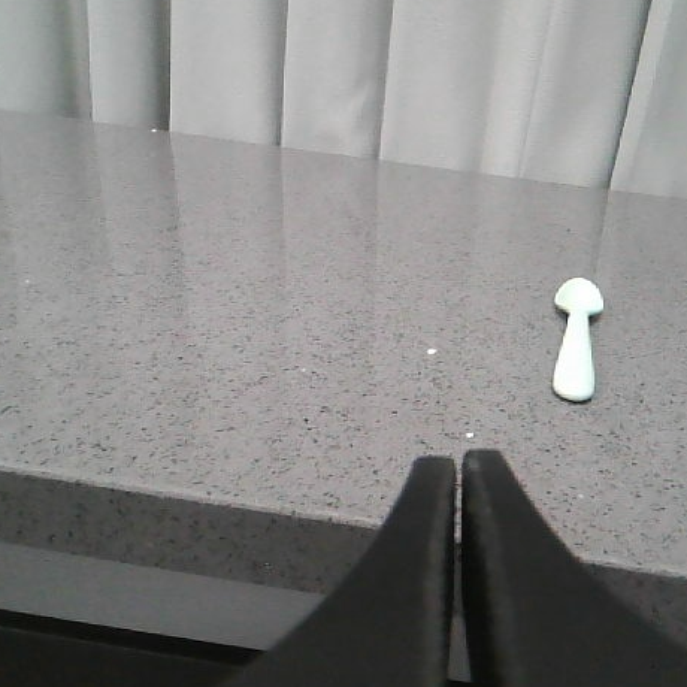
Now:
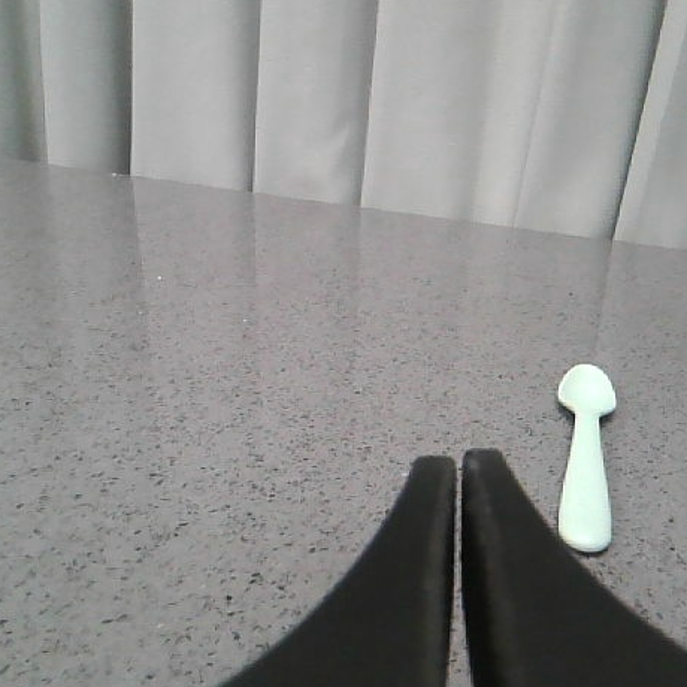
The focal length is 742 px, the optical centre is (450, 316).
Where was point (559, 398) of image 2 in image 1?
[555, 303]
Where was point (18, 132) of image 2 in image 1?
[64, 93]
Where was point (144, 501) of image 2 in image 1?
[230, 362]
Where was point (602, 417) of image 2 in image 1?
[591, 316]
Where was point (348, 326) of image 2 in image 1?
[376, 251]
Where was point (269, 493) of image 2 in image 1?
[325, 360]
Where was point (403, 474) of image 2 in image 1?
[430, 351]
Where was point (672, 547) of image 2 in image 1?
[642, 400]
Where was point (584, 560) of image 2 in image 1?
[572, 407]
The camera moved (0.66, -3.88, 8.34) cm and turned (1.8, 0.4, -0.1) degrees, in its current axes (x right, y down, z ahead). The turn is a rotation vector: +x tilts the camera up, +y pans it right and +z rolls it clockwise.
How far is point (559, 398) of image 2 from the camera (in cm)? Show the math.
In image 1: (555, 303)
Lens distortion: small
Without the rotation = (555, 303) rotated by (-1.8, -0.4, 0.1) degrees = (550, 326)
Disparity in y = 326 − 398 = -72 px
Pixels from centre = 326 − 316 = 10 px
Depth = (focal length × move down − pixels from centre × move ahead) / disparity = (742 × (-3.88) − 10 × 8.34) / (-72) = (-2878.96 − 83.4) / (-72) = -2962.36 / (-72) = 41.1 cm
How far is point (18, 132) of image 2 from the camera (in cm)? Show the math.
In image 1: (64, 93)
Lens distortion: small
Without the rotation = (64, 93) rotated by (-1.8, -0.4, 0.1) degrees = (61, 117)
Disparity in x = 61 − 18 = 43 px
Pixels from centre = 61 − 450 = -389 px
Depth = (focal length × move right − pixels from centre × move ahead) / disparity = (742 × 0.66 − (-389) × 8.34) / 43 = (489.72 − (-3244.26)) / 43 = 3733.98 / 43 = 86.8 cm
